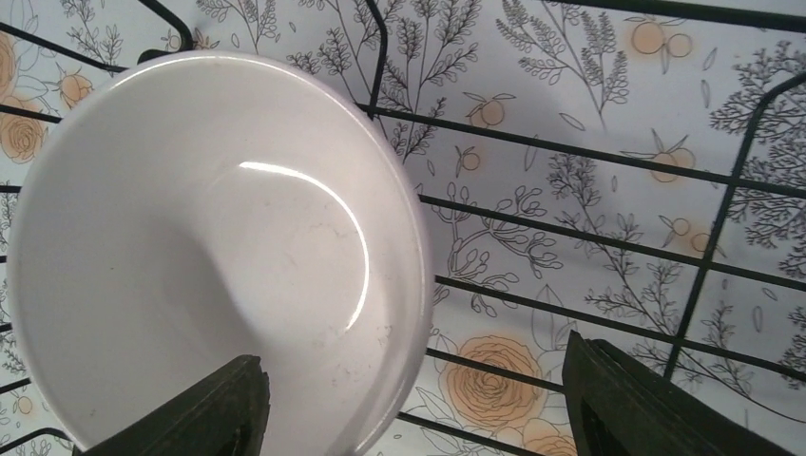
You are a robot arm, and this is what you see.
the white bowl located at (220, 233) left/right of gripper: left
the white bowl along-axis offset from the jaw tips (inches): 2.1
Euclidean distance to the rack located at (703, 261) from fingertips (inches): 4.8
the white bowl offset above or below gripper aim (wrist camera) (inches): up: 0.4
